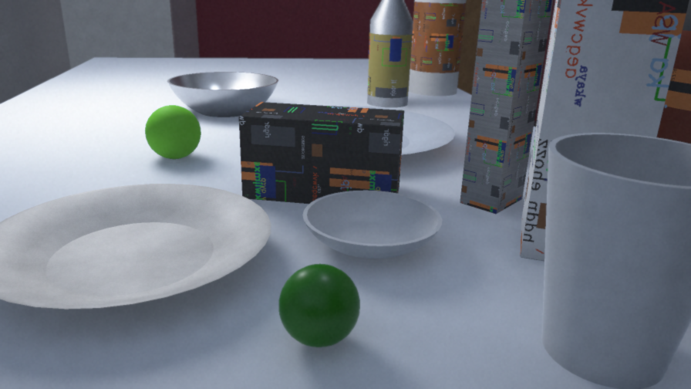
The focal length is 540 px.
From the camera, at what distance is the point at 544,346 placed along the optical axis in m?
0.290

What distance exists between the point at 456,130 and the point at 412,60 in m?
0.287

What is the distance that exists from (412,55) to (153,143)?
0.553m

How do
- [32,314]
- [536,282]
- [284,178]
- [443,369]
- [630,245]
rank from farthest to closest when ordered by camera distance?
[284,178] > [536,282] > [32,314] > [443,369] > [630,245]

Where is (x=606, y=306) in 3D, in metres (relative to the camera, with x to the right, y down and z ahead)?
(0.118, 0.051, 0.246)

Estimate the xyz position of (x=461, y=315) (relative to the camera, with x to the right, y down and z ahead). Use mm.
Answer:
(68, 71, 317)

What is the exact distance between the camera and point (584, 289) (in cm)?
25.0

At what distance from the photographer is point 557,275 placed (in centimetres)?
26.4

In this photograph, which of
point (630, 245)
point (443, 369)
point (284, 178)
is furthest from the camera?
point (284, 178)

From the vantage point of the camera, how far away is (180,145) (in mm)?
553

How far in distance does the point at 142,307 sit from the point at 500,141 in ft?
0.970

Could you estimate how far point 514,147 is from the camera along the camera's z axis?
17.75 inches

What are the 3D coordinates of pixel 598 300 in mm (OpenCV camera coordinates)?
(115, 48, 247)

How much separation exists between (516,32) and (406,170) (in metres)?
0.194

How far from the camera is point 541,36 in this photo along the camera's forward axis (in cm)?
43.4

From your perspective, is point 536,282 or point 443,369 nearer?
point 443,369

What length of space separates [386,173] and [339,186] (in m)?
0.042

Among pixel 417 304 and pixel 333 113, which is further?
pixel 333 113

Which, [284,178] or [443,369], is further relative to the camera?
[284,178]

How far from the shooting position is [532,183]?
367 mm

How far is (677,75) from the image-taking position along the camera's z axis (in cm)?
39.2

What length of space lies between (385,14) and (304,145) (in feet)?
1.434

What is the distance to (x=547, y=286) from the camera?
0.276 m
